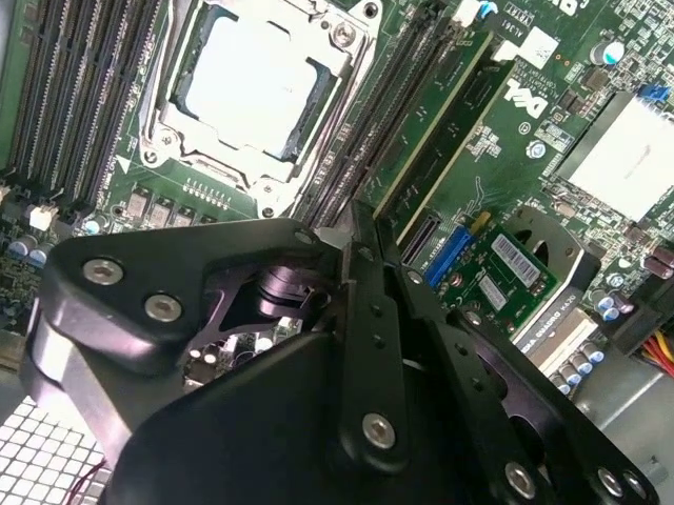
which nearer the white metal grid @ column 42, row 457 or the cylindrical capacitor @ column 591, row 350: the white metal grid
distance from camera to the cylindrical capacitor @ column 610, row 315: 22cm
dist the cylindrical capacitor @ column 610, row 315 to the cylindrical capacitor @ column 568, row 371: 4cm
